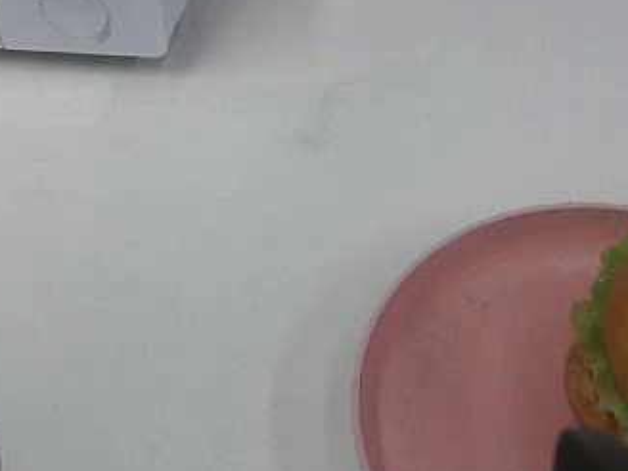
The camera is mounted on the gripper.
From the viewpoint of this shot, is the spot at <414, 470> under 50 cm away? -> Yes
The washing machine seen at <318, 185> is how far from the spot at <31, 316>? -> I can't tell, because I don't see any washing machine.
what depth is the spot at <110, 98> at -> I'd estimate 52.5 cm.
Give a pixel on the round pink plate, and its distance along the optical axis in centimetres. -> <470, 397>, 39.7 cm
